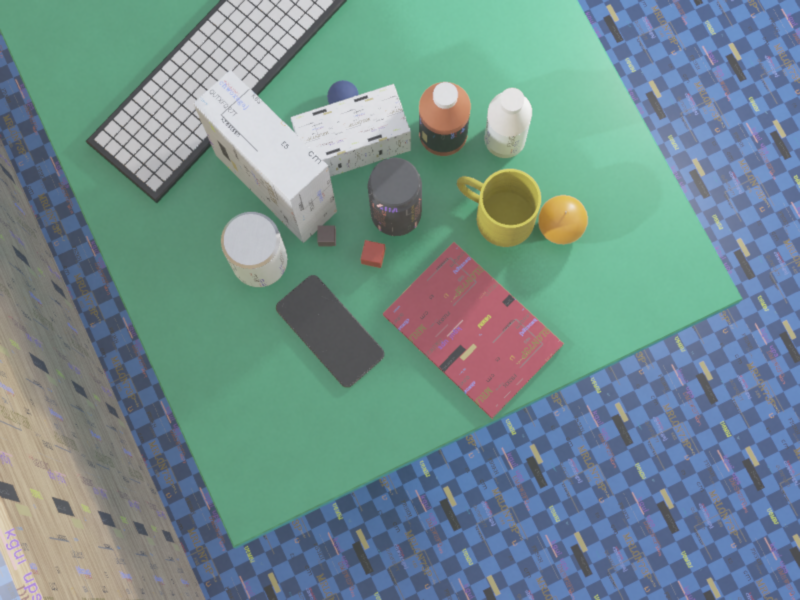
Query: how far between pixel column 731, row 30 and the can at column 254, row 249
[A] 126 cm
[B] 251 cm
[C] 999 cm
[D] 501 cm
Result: A
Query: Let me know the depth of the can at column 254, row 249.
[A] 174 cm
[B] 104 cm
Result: A
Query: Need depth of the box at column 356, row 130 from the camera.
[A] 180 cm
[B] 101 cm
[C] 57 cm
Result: A
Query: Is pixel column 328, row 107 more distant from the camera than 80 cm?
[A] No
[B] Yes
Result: B
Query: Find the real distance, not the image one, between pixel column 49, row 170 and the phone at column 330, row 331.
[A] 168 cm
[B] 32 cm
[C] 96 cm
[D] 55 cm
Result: C
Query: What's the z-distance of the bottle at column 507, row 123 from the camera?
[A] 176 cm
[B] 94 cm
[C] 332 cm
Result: A
